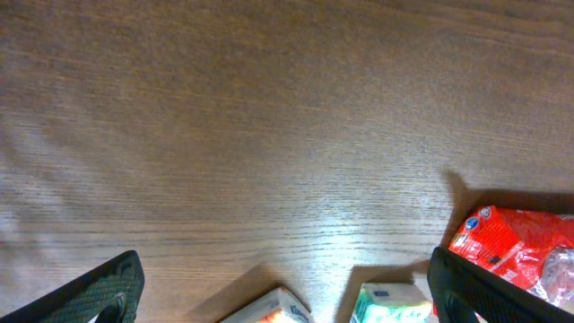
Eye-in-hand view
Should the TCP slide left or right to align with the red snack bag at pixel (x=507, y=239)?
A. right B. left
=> A. right
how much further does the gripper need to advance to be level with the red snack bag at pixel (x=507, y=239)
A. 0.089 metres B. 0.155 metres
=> A. 0.089 metres
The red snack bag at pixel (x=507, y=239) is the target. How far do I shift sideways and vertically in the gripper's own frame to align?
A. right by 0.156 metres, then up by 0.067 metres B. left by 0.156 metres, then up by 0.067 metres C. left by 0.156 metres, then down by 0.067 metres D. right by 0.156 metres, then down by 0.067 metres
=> D. right by 0.156 metres, then down by 0.067 metres
